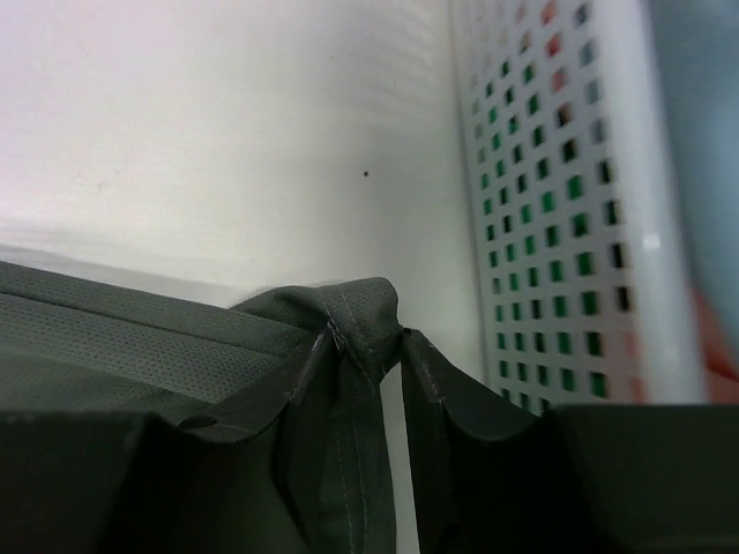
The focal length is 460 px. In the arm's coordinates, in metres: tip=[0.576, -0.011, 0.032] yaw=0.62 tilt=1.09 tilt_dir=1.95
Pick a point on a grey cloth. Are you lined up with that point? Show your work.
Grey cloth: at (86, 345)
Spot straight below the gripper: (365, 338)
Error right in the picture ≈ -0.083 m
Error up in the picture ≈ -0.002 m
Picture right, in the arm's axes = (cos(yaw), sin(yaw)) = (cos(0.62), sin(0.62)) = (0.814, 0.581)
Picture up, in the arm's axes = (-sin(yaw), cos(yaw)) = (-0.581, 0.814)
Move = error right · picture right + error up · picture up = -0.083 · (0.814, 0.581) + (-0.002) · (-0.581, 0.814) = (-0.066, -0.050) m
New position = tip + move = (0.576, -0.011) + (-0.066, -0.050) = (0.510, -0.061) m
Length of the move = √((-0.066)² + (-0.050)²) = 0.083 m
Lined up (within 0.02 m)? 0.083 ≥ 0.02, so no
